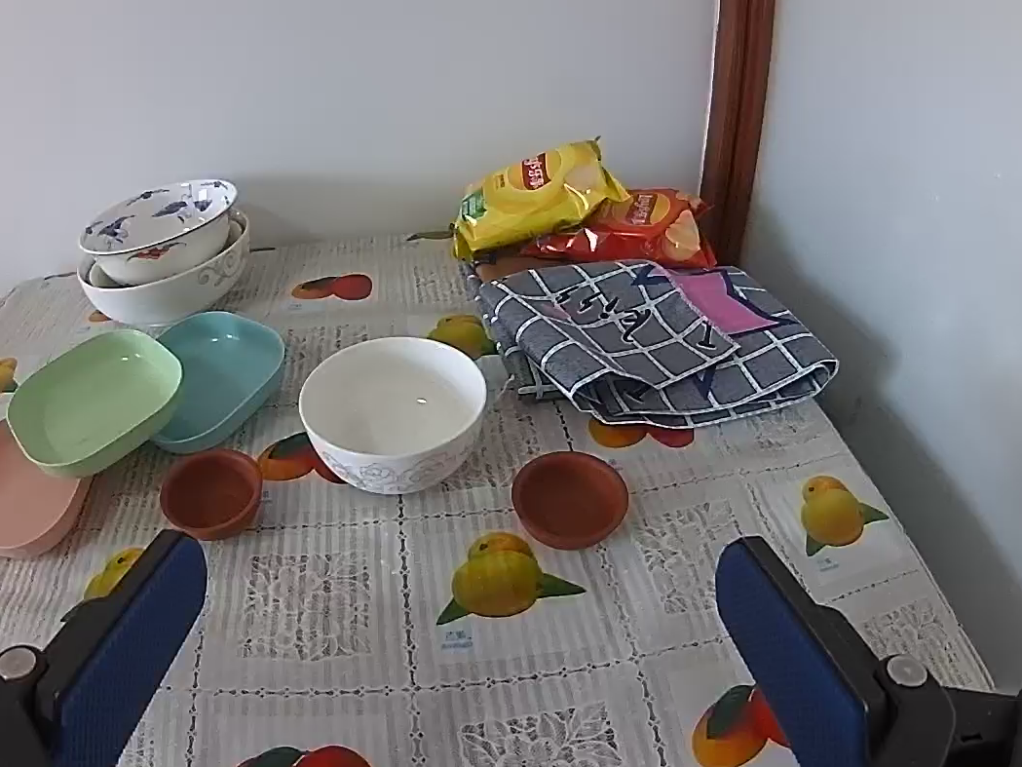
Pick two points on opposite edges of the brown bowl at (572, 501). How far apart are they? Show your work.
Physical span: about 7.2 cm
Edge pixels: (512, 500), (627, 500)
Apparent span = 627 - 512 = 115 px
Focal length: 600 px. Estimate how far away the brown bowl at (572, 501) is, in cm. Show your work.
Depth = focal length * physical span / apparent span = 600 * 7.2 / 115 = 37.6 cm
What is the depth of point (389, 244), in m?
0.693
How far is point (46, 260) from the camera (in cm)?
66.7
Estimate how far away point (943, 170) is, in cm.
38.7
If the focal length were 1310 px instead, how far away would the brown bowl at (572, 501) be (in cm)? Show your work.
Depth = focal length * physical span / apparent span = 1310 * 7.2 / 115 = 82.0 cm
